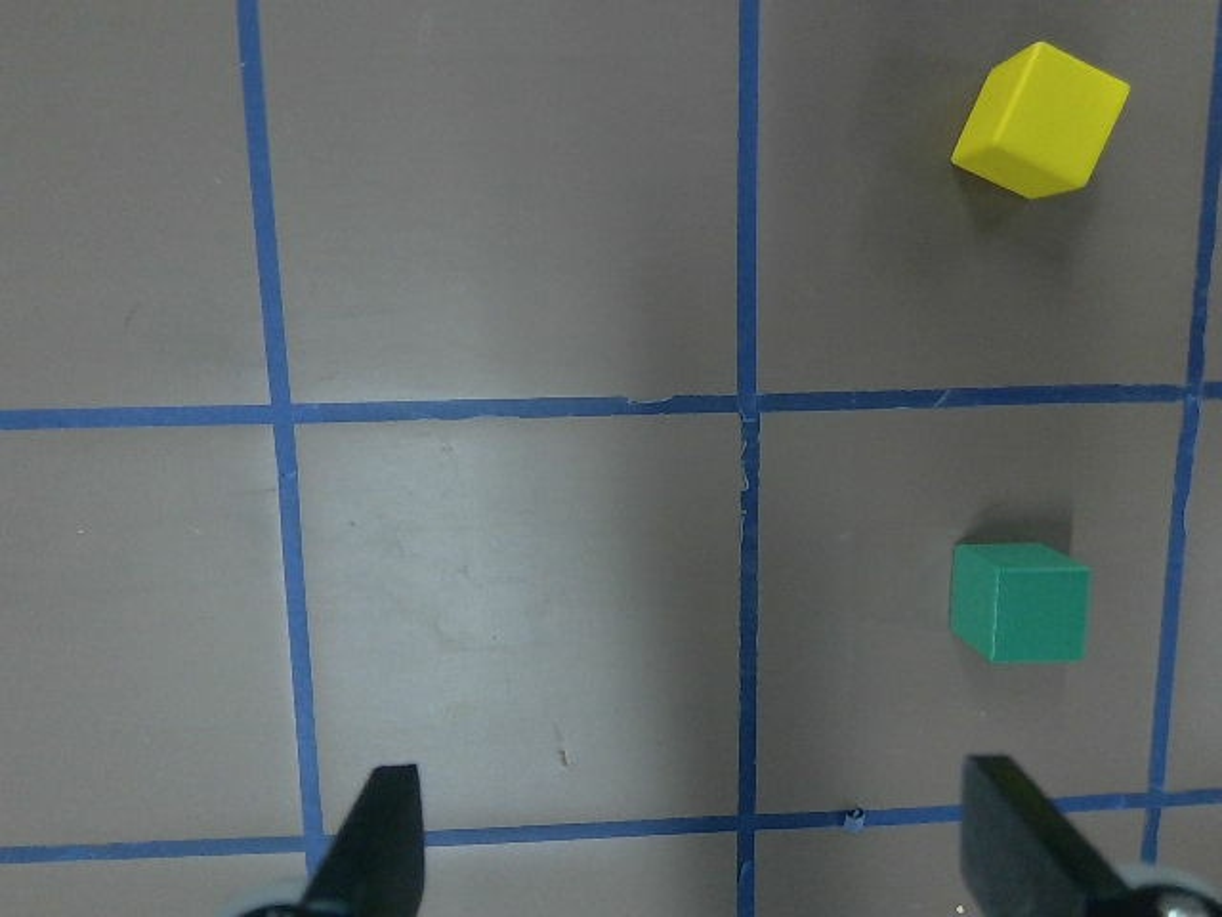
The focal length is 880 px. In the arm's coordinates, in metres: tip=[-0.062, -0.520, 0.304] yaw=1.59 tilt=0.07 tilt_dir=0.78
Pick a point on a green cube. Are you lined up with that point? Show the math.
Green cube: at (1020, 602)
Where the gripper would land: (609, 476)
Offset right in the picture ≈ 0.202 m
Offset up in the picture ≈ -0.059 m
Picture right, in the arm's axes = (cos(yaw), sin(yaw)) = (cos(1.59), sin(1.59)) = (-0.019, 1.000)
Picture up, in the arm's axes = (-sin(yaw), cos(yaw)) = (-1.000, -0.019)
Move = offset right · picture right + offset up · picture up = 0.202 · (-0.019, 1.000) + (-0.059) · (-1.000, -0.019) = (0.055, 0.203) m
Target = tip + move = (-0.062, -0.520) + (0.055, 0.203) = (-0.007, -0.317) m
Distance to move = √(0.055² + 0.203²) = 0.210 m
Lined up (within 0.02 m)? 0.210 ≥ 0.02, so no
